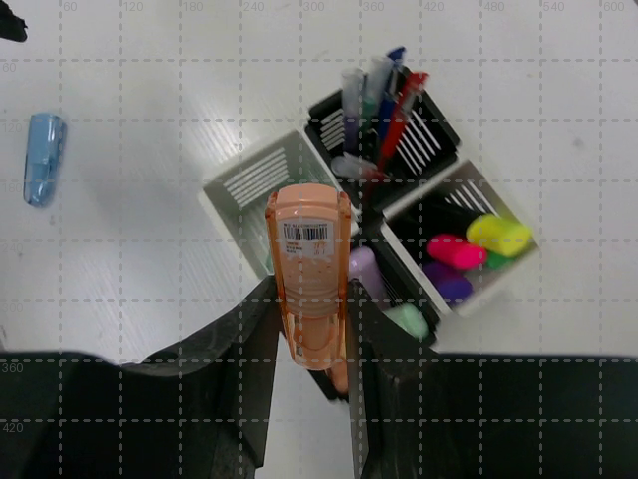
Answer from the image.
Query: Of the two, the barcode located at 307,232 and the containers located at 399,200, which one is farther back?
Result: The containers.
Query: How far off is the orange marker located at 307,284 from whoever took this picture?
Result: Around 132 mm.
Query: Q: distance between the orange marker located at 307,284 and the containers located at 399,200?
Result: Around 141 mm.
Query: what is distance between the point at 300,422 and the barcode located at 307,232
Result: Around 268 mm.
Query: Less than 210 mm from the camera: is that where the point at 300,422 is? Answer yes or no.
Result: No.
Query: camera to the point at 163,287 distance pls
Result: Around 347 mm.
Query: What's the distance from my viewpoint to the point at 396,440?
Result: Around 51 mm.
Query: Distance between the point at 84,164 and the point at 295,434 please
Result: Around 310 mm.
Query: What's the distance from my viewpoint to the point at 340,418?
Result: Around 335 mm.
